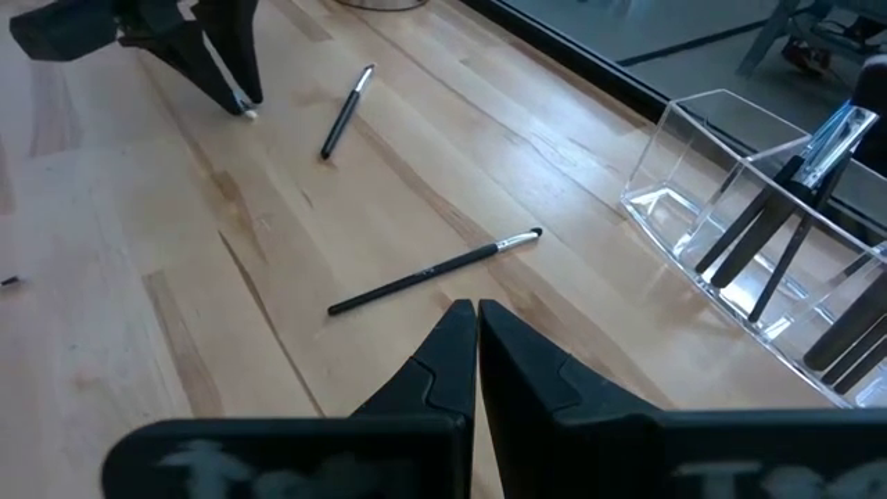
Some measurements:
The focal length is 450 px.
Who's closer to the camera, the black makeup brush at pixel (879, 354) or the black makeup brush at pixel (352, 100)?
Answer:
The black makeup brush at pixel (879, 354)
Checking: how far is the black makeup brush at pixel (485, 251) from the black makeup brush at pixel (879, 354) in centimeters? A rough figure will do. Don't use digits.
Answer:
Twenty centimetres
